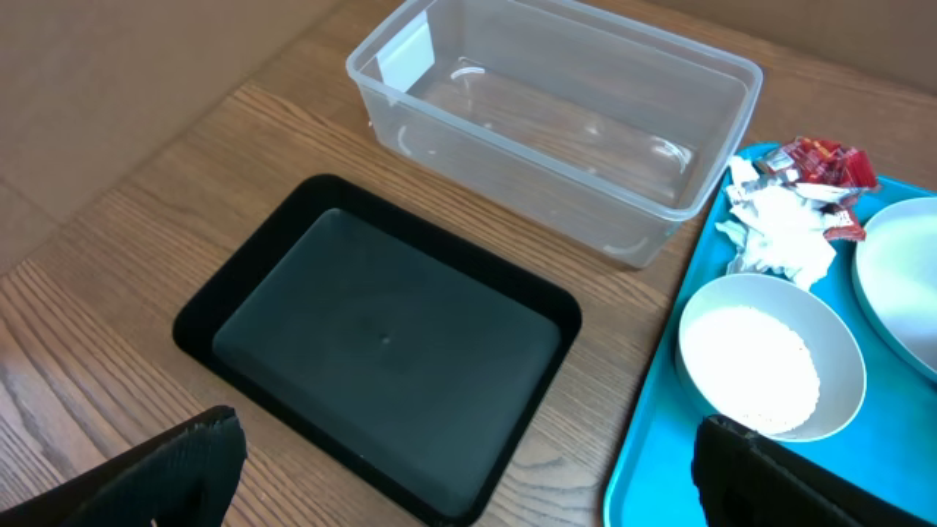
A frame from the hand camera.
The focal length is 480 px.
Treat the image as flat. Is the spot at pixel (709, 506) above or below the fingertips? Below
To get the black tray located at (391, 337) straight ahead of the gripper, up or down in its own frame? Down
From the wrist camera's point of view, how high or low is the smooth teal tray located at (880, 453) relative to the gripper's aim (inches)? Down 7.6 inches
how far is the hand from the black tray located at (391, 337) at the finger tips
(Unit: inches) ~11.9 inches
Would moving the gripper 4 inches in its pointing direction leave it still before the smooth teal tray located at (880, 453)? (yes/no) Yes
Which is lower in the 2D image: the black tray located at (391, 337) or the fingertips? The fingertips
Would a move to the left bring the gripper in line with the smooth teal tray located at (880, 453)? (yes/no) No
